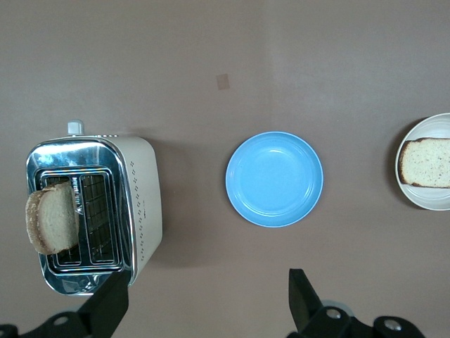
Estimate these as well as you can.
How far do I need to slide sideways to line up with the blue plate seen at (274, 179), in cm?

10.9 centimetres right

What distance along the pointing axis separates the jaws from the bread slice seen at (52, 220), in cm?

22.0 centimetres

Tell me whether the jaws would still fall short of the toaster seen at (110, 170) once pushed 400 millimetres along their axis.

no

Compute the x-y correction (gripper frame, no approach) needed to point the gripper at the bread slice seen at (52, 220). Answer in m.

0.240 metres left, then 0.026 metres down

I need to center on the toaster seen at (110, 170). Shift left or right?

left

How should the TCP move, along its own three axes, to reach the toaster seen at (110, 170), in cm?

16.2 centimetres left, then 4.3 centimetres up, then 23.9 centimetres forward

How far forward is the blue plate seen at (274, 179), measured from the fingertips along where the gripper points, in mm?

411 millimetres

